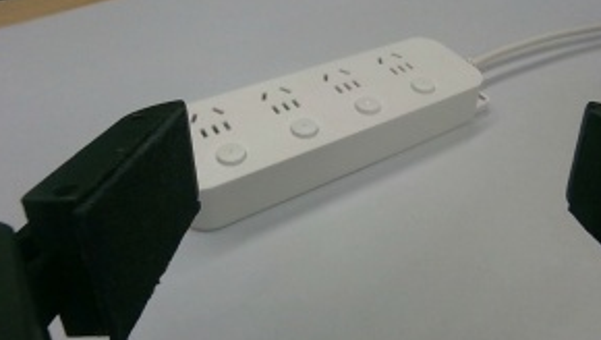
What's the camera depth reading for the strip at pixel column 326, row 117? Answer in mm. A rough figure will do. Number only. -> 253
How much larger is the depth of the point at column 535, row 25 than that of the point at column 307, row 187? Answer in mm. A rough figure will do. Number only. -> 143
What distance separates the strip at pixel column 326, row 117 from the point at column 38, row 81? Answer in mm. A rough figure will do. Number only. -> 220
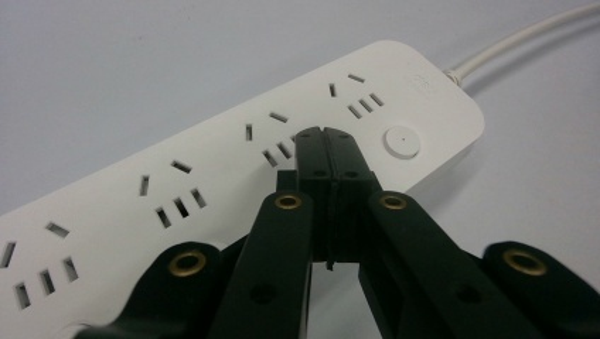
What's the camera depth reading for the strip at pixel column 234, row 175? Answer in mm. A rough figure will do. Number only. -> 110
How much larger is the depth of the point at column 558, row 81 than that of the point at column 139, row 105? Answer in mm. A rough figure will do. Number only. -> 38
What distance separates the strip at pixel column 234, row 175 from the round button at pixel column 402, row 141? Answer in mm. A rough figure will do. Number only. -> 68
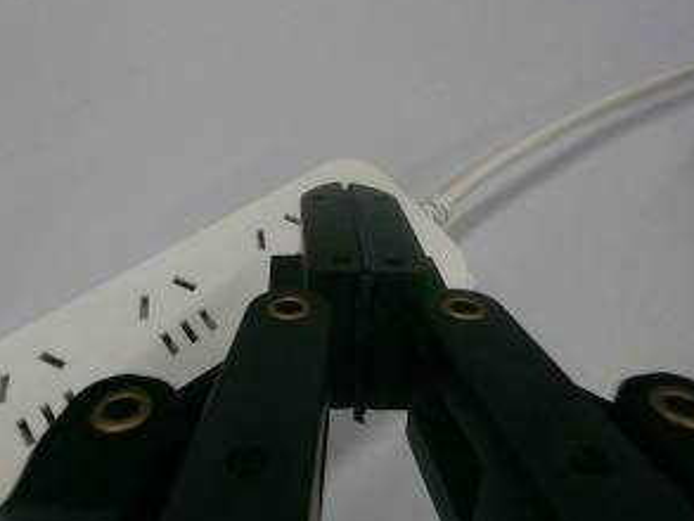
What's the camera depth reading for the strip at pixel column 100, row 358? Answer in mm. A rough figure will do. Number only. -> 139
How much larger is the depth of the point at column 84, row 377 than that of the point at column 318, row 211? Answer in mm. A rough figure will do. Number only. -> 34
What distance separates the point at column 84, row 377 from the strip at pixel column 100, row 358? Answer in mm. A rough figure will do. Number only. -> 6
